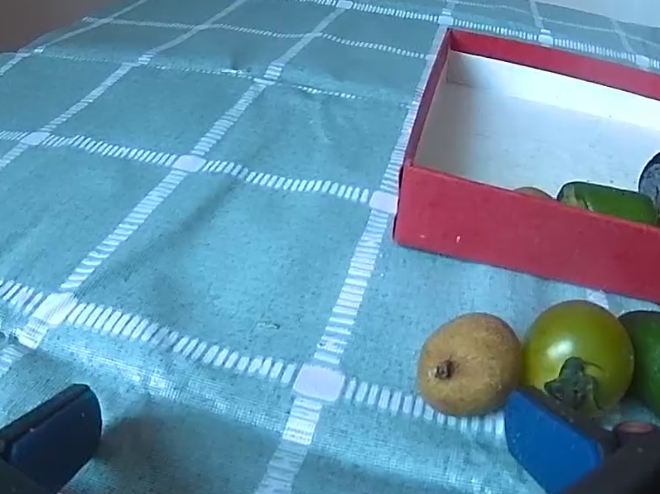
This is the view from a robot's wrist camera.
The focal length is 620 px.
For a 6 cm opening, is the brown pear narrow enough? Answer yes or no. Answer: yes
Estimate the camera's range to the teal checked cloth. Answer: 24.5 cm
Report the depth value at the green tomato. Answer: 15.4 cm
